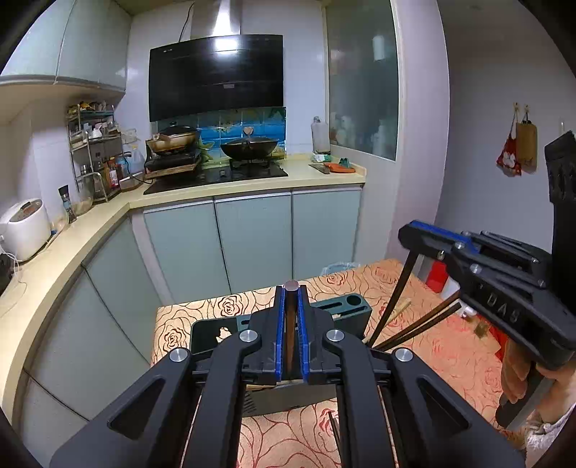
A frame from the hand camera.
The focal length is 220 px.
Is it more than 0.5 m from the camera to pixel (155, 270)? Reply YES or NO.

YES

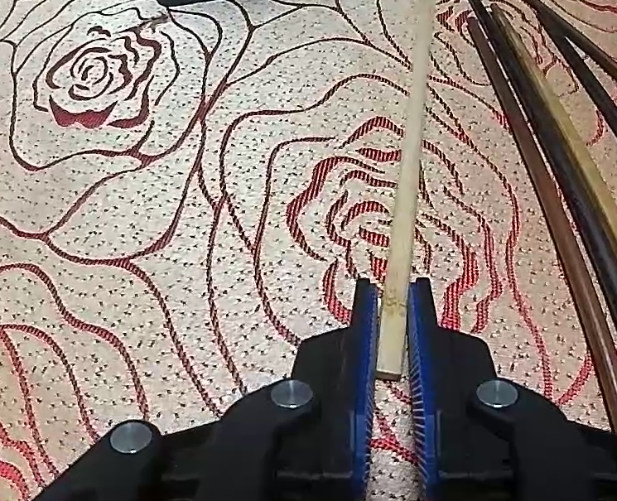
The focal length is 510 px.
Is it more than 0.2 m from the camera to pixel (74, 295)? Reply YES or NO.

NO

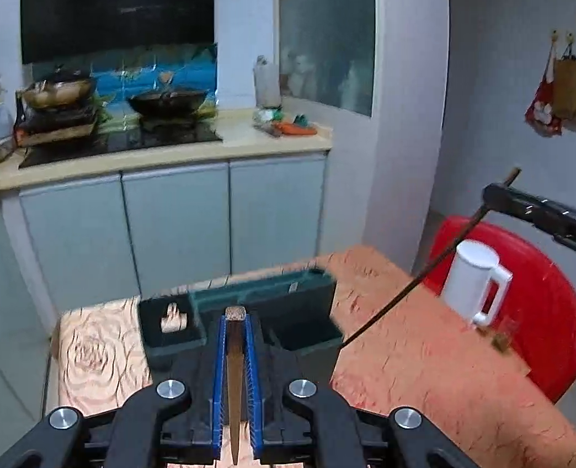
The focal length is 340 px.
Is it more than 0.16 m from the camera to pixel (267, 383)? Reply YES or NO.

NO

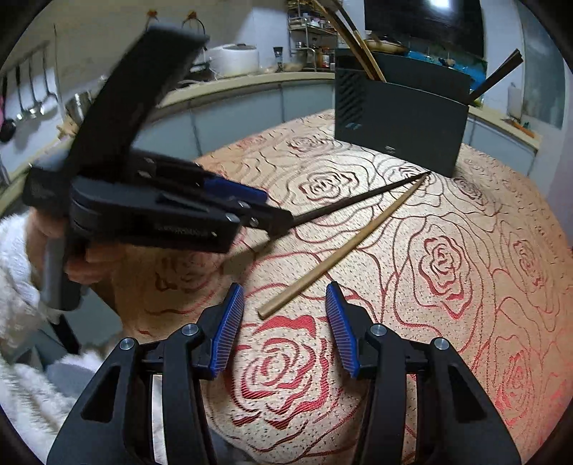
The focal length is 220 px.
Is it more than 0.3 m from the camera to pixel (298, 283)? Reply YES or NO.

NO

